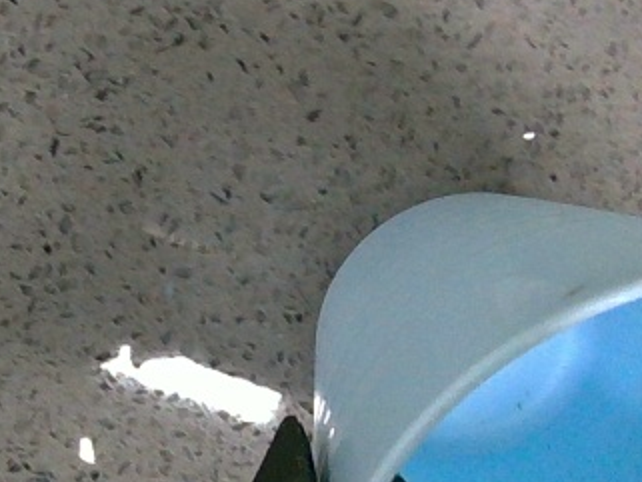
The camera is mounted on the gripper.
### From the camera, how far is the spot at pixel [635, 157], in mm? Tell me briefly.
The spot at pixel [635, 157] sits 177 millimeters from the camera.

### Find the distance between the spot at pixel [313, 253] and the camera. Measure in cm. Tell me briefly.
Seen from the camera, the spot at pixel [313, 253] lies at a depth of 15.6 centimeters.

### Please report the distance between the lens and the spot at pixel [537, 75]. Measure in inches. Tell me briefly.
In camera coordinates, the spot at pixel [537, 75] has a depth of 6.5 inches.

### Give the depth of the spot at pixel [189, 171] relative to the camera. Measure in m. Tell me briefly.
Measured from the camera, the spot at pixel [189, 171] is 0.145 meters away.

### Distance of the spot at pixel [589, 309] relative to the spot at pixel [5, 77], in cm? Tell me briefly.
The spot at pixel [5, 77] and the spot at pixel [589, 309] are 10.3 centimeters apart.

